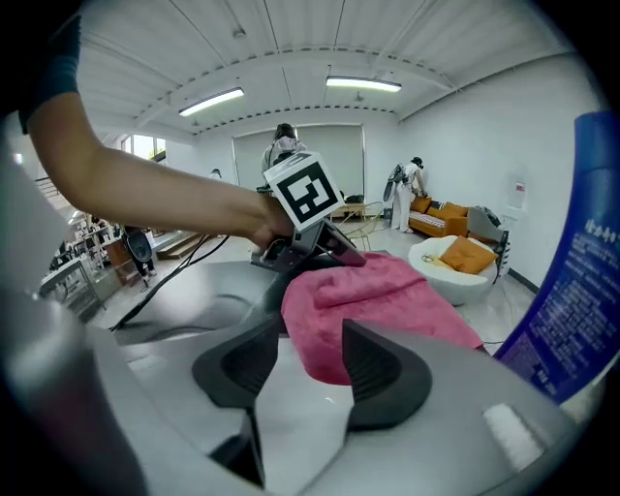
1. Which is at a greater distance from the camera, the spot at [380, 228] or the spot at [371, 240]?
the spot at [380, 228]
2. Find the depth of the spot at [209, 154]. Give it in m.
~3.35 m
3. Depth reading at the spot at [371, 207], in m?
~3.97 m
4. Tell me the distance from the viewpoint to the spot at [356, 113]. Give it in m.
~2.95 m
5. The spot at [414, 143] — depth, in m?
~2.69 m
